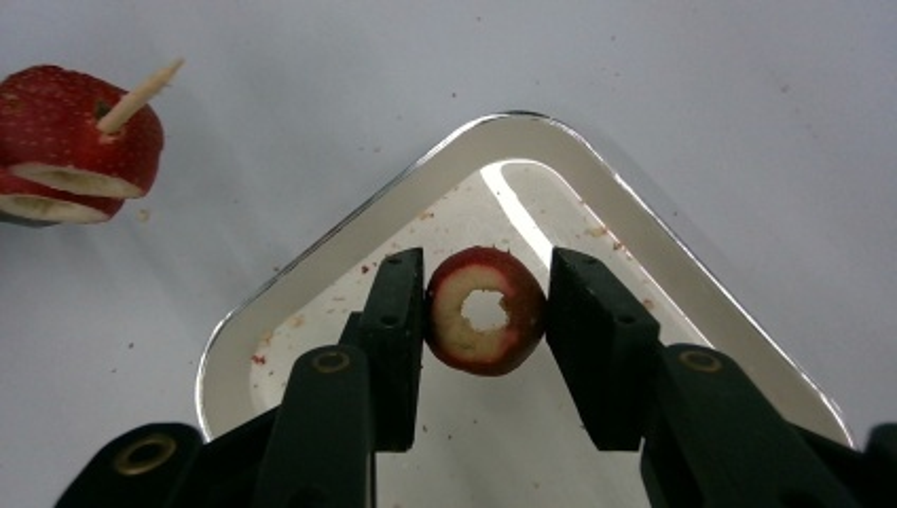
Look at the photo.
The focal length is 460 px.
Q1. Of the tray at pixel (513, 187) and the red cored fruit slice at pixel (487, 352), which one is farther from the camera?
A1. tray

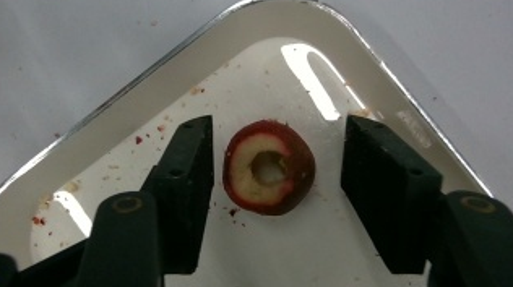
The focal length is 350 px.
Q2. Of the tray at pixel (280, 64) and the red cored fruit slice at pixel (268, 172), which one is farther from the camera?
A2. tray

